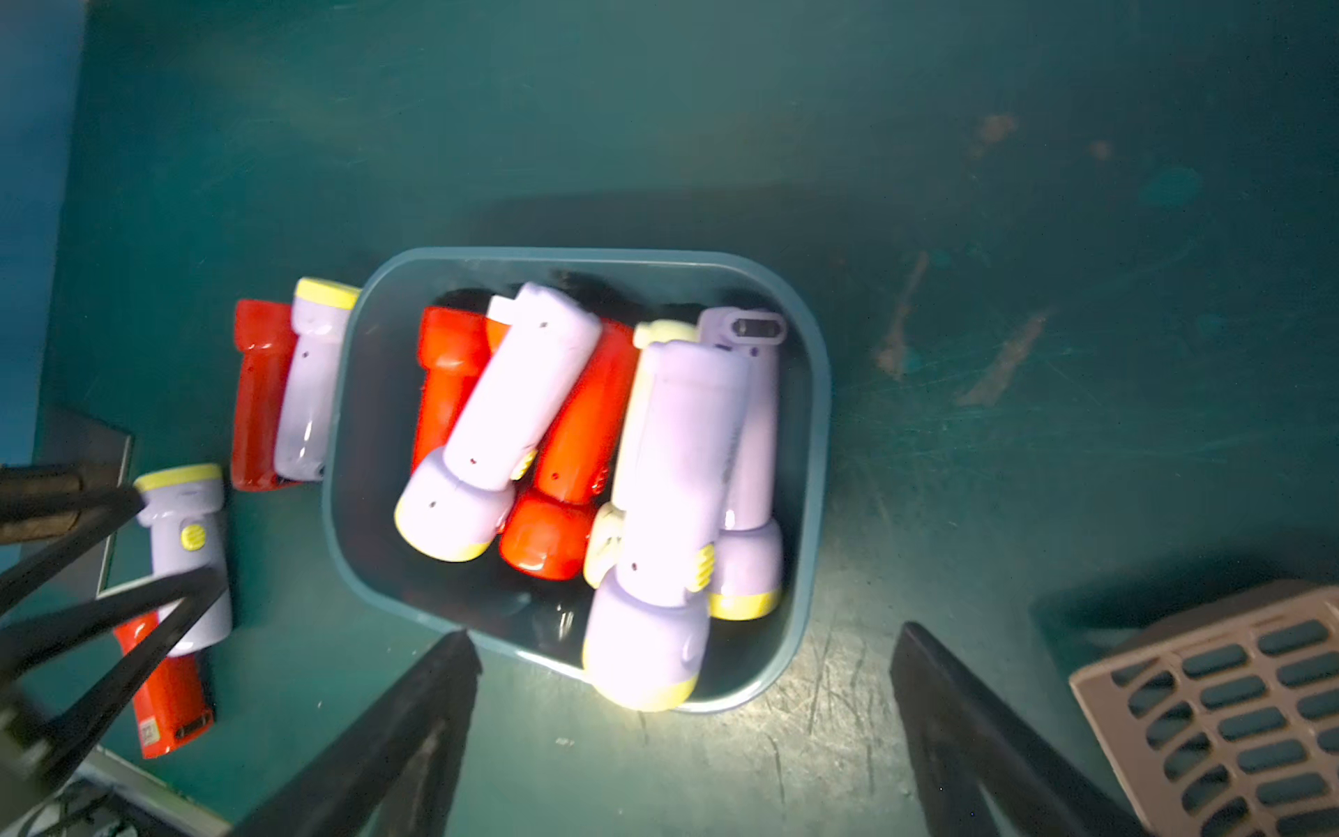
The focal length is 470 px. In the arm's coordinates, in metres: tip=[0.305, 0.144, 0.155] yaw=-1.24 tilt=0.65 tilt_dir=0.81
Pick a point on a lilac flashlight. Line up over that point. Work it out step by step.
Lilac flashlight: pixel (674, 508)
Going straight down, the gripper lands at: (761, 566)
Gap right in the image ≈ -0.026 m
Gap up in the image ≈ 0.024 m
Image right, in the arm's axes = (cos(yaw), sin(yaw)) = (cos(-1.24), sin(-1.24)) = (0.325, -0.946)
Image up, in the arm's axes = (-sin(yaw), cos(yaw)) = (0.946, 0.325)
Move = gap right × image right + gap up × image up = -0.026 × (0.325, -0.946) + 0.024 × (0.946, 0.325) = (0.014, 0.032) m
Goal = tip + move = (0.305, 0.144) + (0.014, 0.032) = (0.319, 0.176) m
Distance to move = √(0.014² + 0.032²) = 0.035 m
Lined up before moving (within 0.02 m)? 0.035 ≥ 0.02, so no
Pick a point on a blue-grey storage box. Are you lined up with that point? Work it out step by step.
Blue-grey storage box: pixel (579, 254)
Going straight down, the gripper lands at: (761, 566)
Gap right in the image ≈ -0.069 m
Gap up in the image ≈ 0.119 m
Image right, in the arm's axes = (cos(yaw), sin(yaw)) = (cos(-1.24), sin(-1.24)) = (0.325, -0.946)
Image up, in the arm's axes = (-sin(yaw), cos(yaw)) = (0.946, 0.325)
Move = gap right × image right + gap up × image up = -0.069 × (0.325, -0.946) + 0.119 × (0.946, 0.325) = (0.090, 0.104) m
Goal = tip + move = (0.305, 0.144) + (0.090, 0.104) = (0.395, 0.248) m
Distance to move = √(0.090² + 0.104²) = 0.138 m
Lined up (within 0.02 m)? 0.138 ≥ 0.02, so no
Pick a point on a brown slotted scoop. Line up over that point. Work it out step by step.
Brown slotted scoop: pixel (1218, 718)
Going straight down, the gripper lands at: (761, 566)
Gap right in the image ≈ 0.160 m
Gap up in the image ≈ -0.046 m
Image right, in the arm's axes = (cos(yaw), sin(yaw)) = (cos(-1.24), sin(-1.24)) = (0.325, -0.946)
Image up, in the arm's axes = (-sin(yaw), cos(yaw)) = (0.946, 0.325)
Move = gap right × image right + gap up × image up = 0.160 × (0.325, -0.946) + (-0.046) × (0.946, 0.325) = (0.008, -0.166) m
Goal = tip + move = (0.305, 0.144) + (0.008, -0.166) = (0.313, -0.022) m
Distance to move = √(0.008² + (-0.166)²) = 0.166 m
Lined up before moving (within 0.02 m)? 0.166 ≥ 0.02, so no
